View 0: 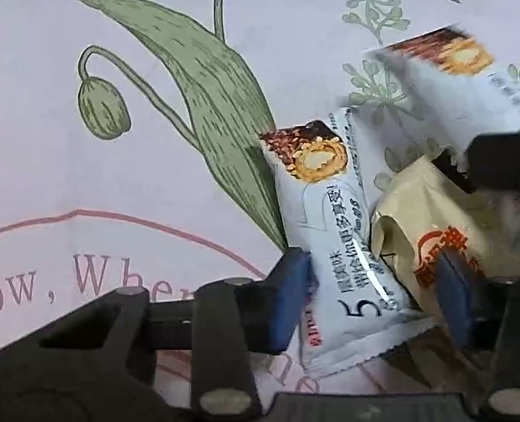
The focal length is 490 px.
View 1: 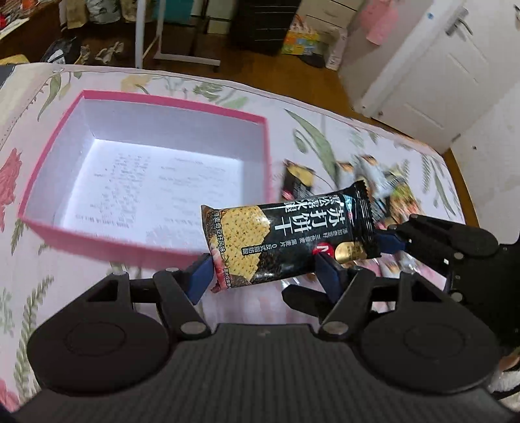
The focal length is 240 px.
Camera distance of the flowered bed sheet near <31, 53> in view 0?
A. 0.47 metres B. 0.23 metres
B
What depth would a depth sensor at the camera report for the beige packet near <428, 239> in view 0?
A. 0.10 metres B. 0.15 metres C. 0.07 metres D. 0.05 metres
B
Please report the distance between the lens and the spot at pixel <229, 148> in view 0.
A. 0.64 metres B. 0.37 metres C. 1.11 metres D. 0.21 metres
D
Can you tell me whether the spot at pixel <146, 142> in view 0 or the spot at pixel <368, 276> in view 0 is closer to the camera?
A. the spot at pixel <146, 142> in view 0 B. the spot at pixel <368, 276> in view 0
B
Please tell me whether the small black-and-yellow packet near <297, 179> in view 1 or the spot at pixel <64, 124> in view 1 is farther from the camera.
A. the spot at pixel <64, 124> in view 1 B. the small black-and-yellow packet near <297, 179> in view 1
B
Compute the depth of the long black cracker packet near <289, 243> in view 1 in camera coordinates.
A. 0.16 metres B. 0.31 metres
A
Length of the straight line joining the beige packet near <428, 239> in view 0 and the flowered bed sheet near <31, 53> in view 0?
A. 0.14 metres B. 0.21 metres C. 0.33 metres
B
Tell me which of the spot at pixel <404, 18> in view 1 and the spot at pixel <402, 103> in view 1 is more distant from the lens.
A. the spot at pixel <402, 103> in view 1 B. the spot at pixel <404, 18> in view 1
A
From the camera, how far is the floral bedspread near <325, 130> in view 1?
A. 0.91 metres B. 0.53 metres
B
